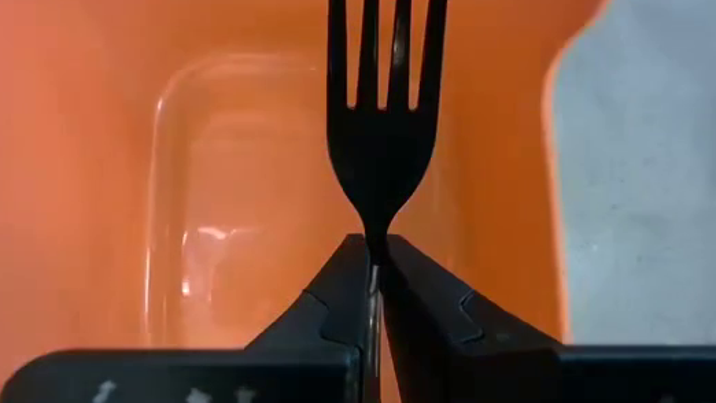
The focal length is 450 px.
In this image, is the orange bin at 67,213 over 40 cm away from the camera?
no

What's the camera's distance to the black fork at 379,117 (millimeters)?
Looks like 100 mm.

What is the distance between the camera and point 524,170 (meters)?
0.168 m from the camera.

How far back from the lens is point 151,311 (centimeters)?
Around 20.3 cm.

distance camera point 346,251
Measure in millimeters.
Depth: 94 mm.

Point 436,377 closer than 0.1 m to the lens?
yes

